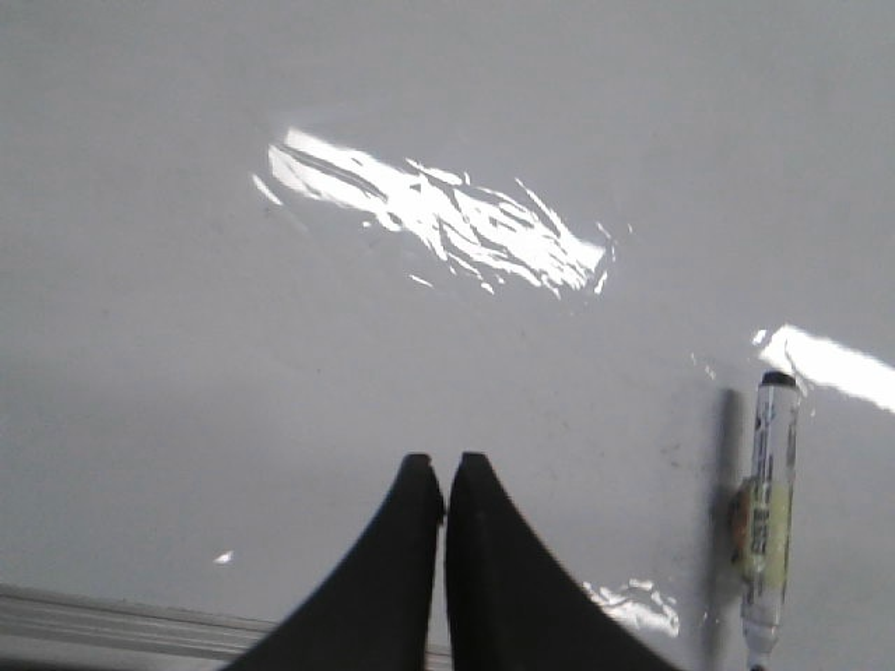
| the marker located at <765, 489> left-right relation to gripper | right |
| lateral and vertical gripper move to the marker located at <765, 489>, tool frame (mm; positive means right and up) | (135, -102) |
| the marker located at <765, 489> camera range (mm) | 291 |
